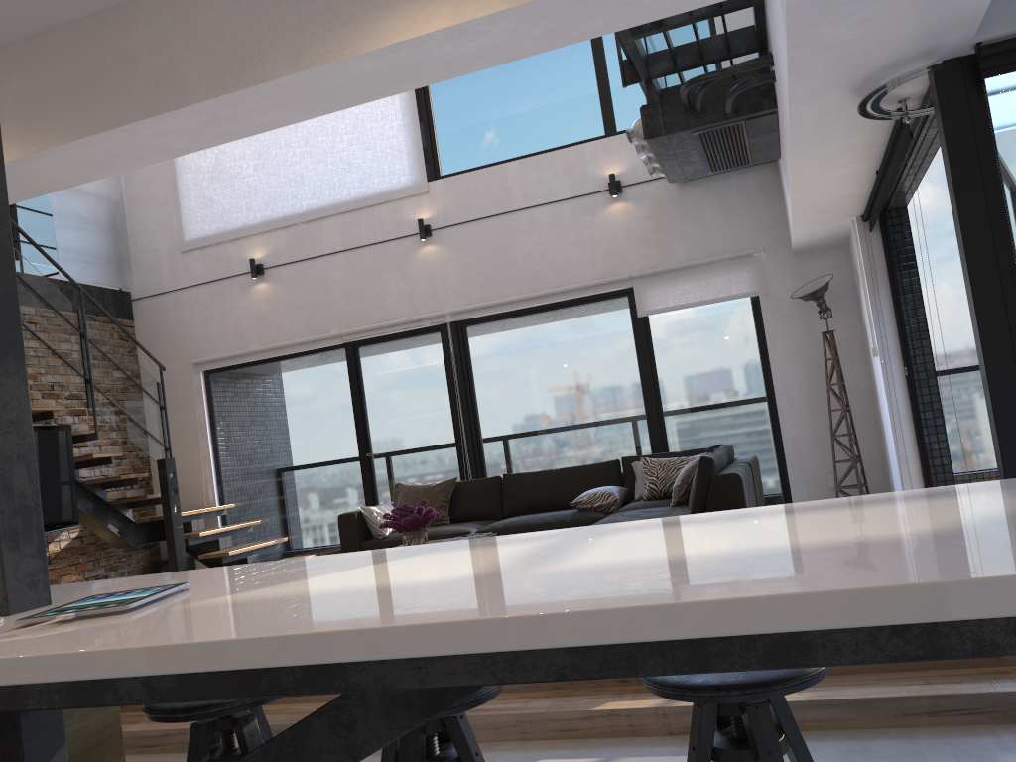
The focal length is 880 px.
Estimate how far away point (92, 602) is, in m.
1.46
